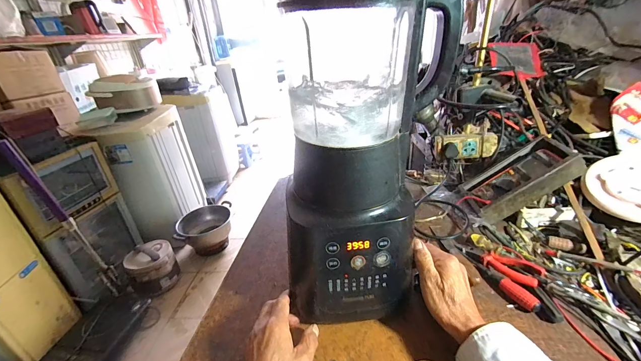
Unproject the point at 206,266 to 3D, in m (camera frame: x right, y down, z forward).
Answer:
(-0.666, 0.501, 1.707)

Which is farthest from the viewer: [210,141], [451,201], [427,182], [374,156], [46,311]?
[210,141]

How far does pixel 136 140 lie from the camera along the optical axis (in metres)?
1.54

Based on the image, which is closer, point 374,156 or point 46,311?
point 374,156

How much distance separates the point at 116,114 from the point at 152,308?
42.29 inches

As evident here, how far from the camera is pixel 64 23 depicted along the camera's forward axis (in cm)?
185.9

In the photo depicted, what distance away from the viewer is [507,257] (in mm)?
517

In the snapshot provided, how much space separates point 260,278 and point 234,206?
5.907 ft

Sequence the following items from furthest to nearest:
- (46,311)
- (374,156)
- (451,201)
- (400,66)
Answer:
1. (46,311)
2. (451,201)
3. (374,156)
4. (400,66)

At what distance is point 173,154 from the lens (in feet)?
5.86

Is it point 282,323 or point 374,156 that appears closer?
point 374,156

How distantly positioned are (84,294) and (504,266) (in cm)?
168.1

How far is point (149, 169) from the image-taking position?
1.61 metres

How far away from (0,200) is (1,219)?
0.232 feet

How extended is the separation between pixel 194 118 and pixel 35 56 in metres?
0.92

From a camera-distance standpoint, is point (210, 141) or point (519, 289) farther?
point (210, 141)

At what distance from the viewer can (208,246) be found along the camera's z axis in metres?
1.77

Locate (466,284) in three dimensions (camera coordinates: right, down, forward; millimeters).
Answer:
(198, 140, 394)

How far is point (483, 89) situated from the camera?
673 mm

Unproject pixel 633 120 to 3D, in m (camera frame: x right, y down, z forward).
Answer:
(0.712, -0.136, 0.663)

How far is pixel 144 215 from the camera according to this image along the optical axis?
5.366 feet

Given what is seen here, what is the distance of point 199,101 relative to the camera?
7.377ft

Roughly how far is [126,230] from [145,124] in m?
0.57
